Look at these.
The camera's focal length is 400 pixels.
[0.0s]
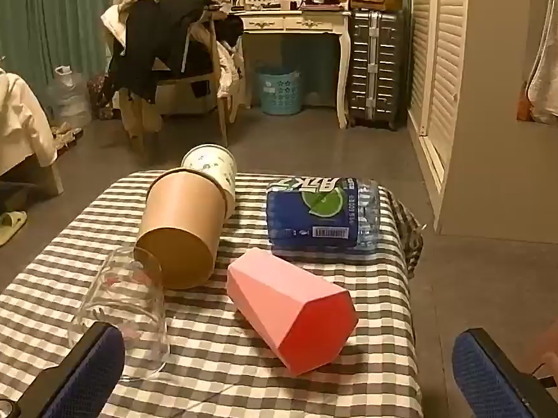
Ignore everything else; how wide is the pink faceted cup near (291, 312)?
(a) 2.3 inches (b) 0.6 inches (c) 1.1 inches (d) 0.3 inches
a
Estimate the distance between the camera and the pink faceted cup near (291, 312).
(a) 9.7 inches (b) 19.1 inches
a
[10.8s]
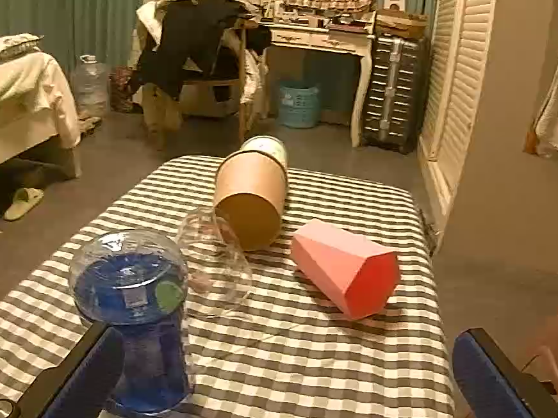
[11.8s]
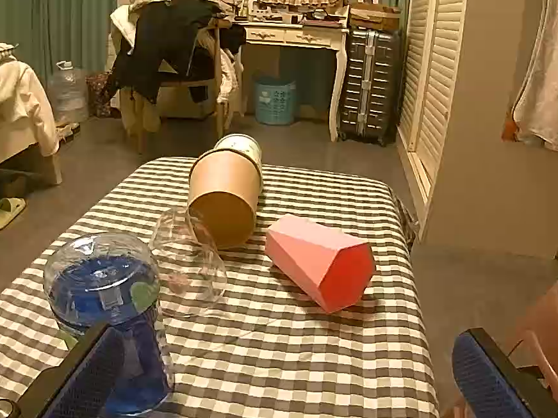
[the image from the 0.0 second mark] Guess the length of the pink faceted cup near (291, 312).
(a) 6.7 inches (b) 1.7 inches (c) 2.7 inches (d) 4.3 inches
d
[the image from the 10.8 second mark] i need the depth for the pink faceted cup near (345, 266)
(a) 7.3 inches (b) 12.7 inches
b
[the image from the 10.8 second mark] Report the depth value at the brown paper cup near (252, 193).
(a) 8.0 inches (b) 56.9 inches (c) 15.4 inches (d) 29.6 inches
c
